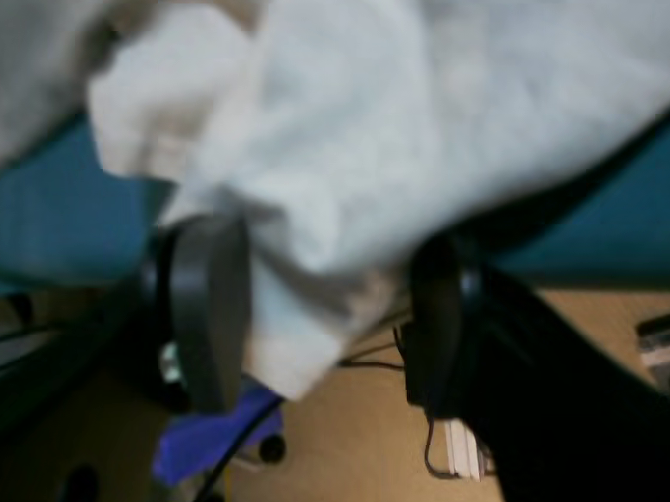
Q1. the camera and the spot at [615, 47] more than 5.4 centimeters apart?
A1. Yep.

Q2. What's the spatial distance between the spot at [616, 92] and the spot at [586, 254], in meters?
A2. Around 0.034 meters, point to point.

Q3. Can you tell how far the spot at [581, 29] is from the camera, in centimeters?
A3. Somewhere near 9.7 centimeters.

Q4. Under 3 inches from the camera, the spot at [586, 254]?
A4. Nope.

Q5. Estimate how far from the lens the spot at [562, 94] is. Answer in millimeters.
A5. It's 99 millimeters away.

